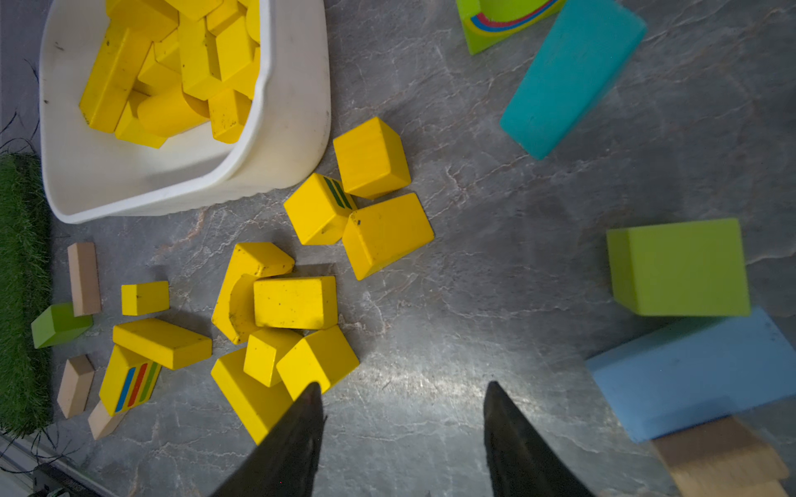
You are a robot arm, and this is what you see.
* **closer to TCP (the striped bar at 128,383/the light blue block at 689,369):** light blue block
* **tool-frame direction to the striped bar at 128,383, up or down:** down
